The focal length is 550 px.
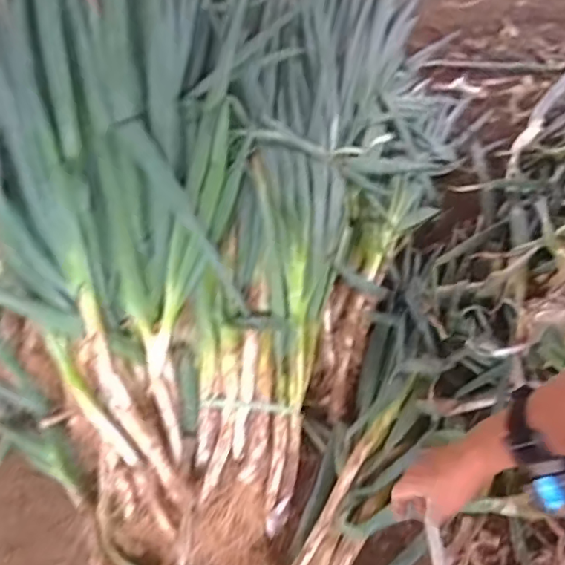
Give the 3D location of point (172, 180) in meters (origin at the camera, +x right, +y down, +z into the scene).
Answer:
(-0.146, -0.133, 0.798)

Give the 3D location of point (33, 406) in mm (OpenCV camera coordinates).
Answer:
(-454, 236, 1037)

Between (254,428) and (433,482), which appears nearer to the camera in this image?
(433,482)

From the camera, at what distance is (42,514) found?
3.038 feet

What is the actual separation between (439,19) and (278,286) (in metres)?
1.32

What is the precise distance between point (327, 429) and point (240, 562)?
0.25 meters

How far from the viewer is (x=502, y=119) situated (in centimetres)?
135.9

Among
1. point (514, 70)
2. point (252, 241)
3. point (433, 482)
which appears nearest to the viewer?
point (433, 482)

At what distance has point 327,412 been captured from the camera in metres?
0.91

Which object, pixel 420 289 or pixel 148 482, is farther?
pixel 420 289

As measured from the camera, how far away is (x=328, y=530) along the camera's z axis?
2.459 ft

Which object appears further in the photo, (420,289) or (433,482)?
(420,289)

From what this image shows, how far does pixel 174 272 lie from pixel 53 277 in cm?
17.6

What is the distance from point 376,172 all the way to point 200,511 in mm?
674

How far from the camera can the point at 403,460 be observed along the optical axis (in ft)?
2.63

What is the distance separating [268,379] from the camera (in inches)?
32.33

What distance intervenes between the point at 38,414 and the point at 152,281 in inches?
16.33

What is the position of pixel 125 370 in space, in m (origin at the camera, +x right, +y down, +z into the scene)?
(-0.231, 0.137, 0.832)

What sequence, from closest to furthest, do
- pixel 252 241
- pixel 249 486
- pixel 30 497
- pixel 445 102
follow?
pixel 249 486 → pixel 252 241 → pixel 30 497 → pixel 445 102

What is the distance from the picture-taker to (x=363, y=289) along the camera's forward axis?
38.34 inches

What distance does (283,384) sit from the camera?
820 mm

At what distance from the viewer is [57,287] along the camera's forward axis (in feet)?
2.76

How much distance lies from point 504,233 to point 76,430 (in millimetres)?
890
